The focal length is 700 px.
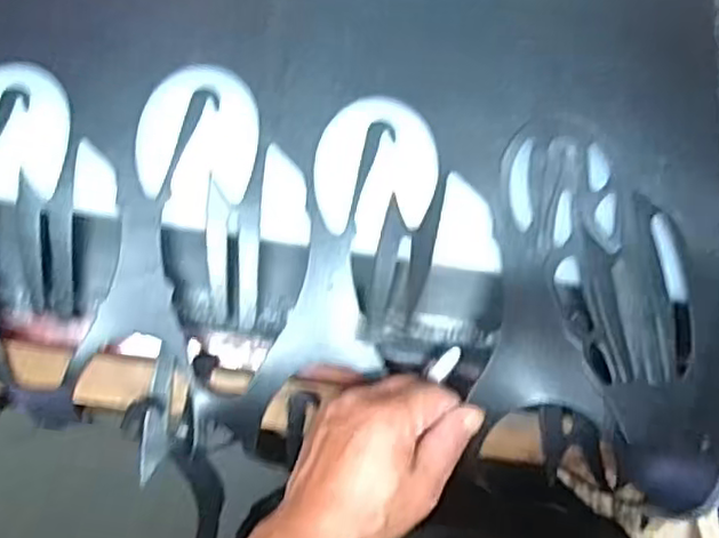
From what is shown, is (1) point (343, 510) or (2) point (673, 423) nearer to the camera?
(1) point (343, 510)

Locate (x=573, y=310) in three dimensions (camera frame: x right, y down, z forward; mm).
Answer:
(142, 24, 486)

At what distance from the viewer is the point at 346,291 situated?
487 mm

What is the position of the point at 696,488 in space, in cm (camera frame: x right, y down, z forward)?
(21.9, 13.8, 49.8)

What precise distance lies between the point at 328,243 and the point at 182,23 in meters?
0.195

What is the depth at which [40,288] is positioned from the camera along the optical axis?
49.2cm

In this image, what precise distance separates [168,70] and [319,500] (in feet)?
0.998

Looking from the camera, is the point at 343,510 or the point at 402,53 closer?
the point at 343,510

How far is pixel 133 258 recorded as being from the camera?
0.479 metres

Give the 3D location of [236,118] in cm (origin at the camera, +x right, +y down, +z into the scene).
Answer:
(-8.9, -11.0, 48.7)

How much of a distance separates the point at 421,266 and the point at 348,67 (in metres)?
0.151

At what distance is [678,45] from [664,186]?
106 mm

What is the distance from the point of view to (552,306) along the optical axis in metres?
0.484

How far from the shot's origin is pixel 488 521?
0.525m

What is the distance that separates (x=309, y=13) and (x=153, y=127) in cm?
14.0

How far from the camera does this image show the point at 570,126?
0.495m

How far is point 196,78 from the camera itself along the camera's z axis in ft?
1.600

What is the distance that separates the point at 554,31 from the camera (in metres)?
0.492

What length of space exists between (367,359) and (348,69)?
8.01 inches

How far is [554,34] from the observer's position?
1.618ft
